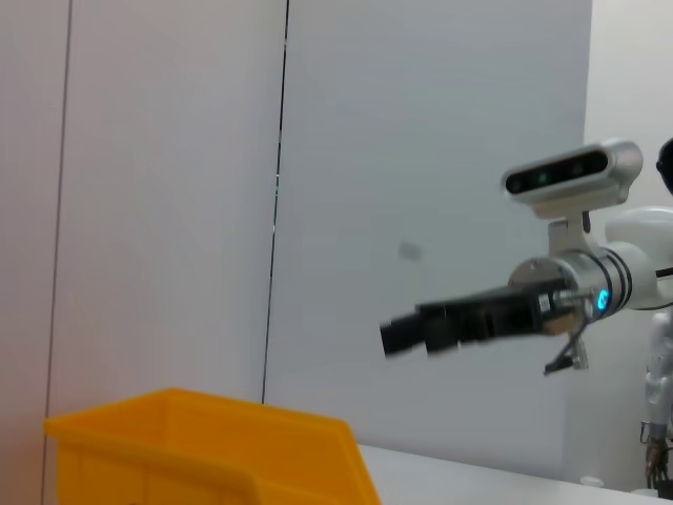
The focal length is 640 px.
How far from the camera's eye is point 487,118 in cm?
80.7

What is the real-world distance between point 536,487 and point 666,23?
85.07 inches

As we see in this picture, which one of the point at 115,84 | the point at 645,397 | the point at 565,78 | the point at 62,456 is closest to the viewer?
the point at 62,456

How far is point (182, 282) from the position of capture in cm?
69.1

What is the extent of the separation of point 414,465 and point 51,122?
549mm

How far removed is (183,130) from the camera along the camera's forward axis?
676mm

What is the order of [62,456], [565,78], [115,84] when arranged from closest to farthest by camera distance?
[62,456] → [115,84] → [565,78]

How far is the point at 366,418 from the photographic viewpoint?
0.848m

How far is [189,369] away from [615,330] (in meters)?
1.990

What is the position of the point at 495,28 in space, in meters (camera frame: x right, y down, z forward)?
(0.207, -0.282, 0.804)

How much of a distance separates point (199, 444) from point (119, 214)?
0.219 metres

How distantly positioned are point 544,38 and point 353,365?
0.476m

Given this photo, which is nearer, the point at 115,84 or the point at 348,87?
the point at 115,84

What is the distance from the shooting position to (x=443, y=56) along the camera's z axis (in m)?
0.823

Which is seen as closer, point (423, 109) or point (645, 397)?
point (423, 109)

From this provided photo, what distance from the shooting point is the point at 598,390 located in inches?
91.65

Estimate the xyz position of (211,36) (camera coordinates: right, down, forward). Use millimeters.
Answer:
(-130, -242, 713)

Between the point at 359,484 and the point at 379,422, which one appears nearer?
the point at 359,484

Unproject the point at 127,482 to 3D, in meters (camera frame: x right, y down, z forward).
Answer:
(-0.136, 0.154, 0.437)

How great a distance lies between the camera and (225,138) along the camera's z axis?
0.755m

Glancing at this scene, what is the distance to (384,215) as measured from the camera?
2.774 feet

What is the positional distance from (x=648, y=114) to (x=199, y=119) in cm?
209.7

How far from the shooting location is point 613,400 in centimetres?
231.0
